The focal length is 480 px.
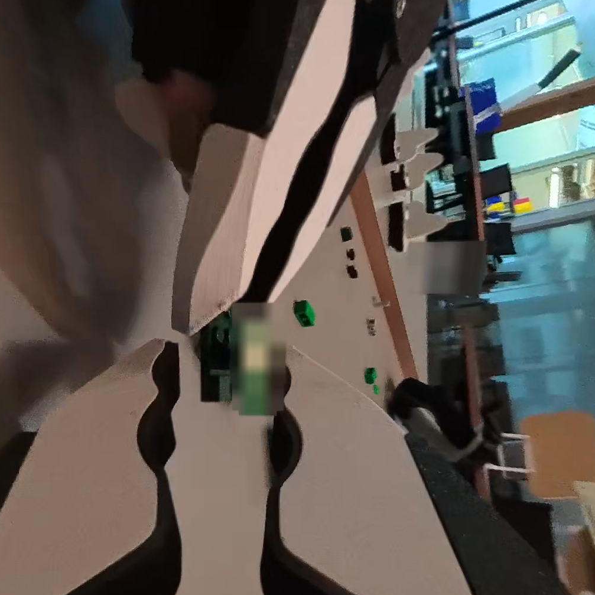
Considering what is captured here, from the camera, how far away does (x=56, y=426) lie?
0.276 feet

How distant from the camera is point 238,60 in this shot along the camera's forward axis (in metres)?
0.113

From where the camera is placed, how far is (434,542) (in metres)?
0.071

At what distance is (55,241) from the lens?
13.2cm

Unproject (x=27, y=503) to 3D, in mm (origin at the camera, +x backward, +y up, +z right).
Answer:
(-66, -33, -44)

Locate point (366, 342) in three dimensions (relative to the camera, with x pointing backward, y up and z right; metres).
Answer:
(-0.495, -0.051, 0.063)

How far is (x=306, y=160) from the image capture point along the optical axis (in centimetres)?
15.8

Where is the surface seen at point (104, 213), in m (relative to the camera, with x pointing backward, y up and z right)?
(-0.155, 0.026, -0.065)

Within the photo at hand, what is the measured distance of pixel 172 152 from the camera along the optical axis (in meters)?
0.133

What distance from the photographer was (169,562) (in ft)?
0.220

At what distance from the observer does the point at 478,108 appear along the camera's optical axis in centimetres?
394.2

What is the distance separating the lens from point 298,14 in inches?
4.30

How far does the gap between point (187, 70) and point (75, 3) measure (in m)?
0.073
